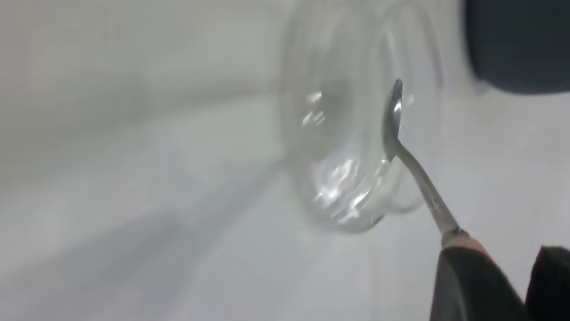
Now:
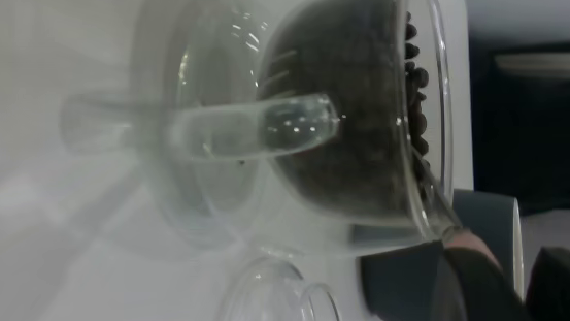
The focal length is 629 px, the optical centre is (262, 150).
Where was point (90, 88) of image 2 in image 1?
out of view
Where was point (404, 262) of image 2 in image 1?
[512, 10]
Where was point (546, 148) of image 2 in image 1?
out of view
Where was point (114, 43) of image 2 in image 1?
out of view
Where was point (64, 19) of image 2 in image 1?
out of view
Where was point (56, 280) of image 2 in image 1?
out of view
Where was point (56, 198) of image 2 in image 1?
out of view
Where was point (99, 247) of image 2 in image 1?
out of view
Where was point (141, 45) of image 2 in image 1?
out of view
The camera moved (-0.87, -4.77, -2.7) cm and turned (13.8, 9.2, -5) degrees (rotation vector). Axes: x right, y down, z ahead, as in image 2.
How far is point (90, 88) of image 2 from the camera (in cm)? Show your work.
Same point in image 1: out of view, so can't triangulate
Estimated depth ~ 17.8 cm
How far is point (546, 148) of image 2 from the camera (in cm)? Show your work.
Same point in image 1: out of view, so can't triangulate
Estimated depth ~ 117.6 cm
